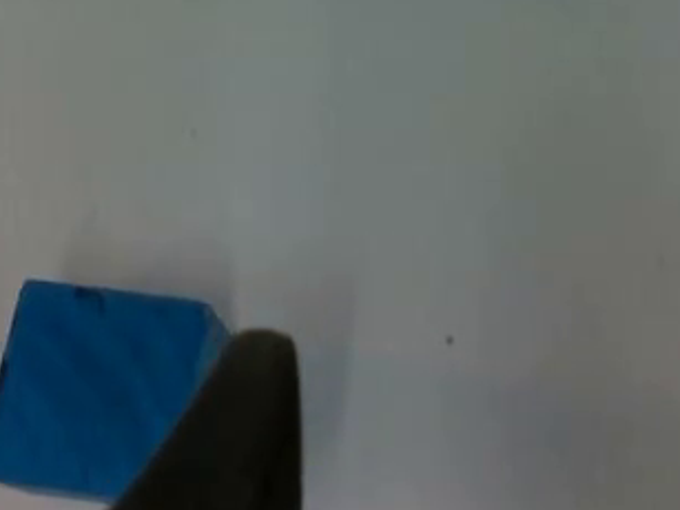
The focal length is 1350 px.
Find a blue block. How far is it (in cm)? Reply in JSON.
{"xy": [105, 366], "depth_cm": 34.0}
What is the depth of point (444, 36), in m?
0.424
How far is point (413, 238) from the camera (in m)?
0.399
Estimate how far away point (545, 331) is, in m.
0.386
